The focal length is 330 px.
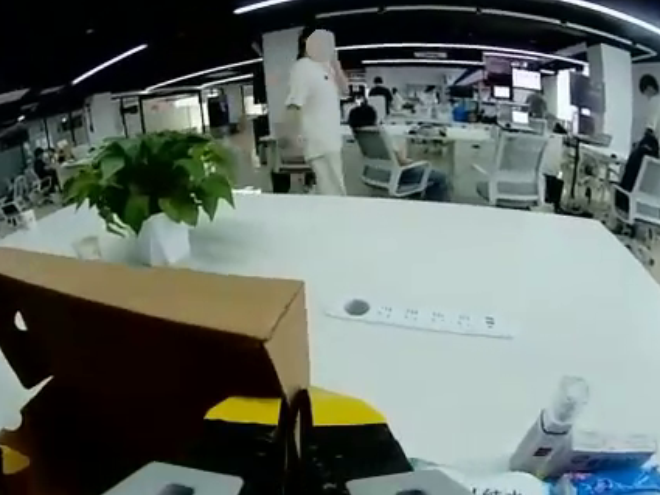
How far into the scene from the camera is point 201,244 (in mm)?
775

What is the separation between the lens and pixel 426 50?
16.758ft

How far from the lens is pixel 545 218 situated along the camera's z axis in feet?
2.75

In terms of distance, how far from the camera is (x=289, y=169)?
3372mm

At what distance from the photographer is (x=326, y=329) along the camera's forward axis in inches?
18.45

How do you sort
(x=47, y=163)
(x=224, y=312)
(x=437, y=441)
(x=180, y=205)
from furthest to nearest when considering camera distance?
1. (x=47, y=163)
2. (x=180, y=205)
3. (x=437, y=441)
4. (x=224, y=312)

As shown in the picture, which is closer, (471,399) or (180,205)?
(471,399)

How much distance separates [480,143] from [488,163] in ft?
0.67

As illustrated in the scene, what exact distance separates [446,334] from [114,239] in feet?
3.00

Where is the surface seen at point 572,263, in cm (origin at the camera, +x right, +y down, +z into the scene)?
(54.3, 3.9, 58.7)

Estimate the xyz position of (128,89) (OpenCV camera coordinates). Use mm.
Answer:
(-3531, -2838, 4534)

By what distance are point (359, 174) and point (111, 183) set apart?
103.28 inches

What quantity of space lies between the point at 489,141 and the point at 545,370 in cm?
276.2

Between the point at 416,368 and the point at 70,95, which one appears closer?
the point at 416,368

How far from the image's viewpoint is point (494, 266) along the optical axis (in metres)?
0.61

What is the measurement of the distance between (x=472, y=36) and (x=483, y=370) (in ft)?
20.88

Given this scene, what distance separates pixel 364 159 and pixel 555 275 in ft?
7.56

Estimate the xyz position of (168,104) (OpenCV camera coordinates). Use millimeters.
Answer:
(-2792, -2525, 4872)

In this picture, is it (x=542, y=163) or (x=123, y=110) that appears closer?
(x=542, y=163)

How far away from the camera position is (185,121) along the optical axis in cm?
506.0

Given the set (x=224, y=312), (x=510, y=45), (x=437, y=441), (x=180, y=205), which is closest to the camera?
(x=224, y=312)

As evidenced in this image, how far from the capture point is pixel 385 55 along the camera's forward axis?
17.297ft

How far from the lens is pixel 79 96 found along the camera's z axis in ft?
13.67
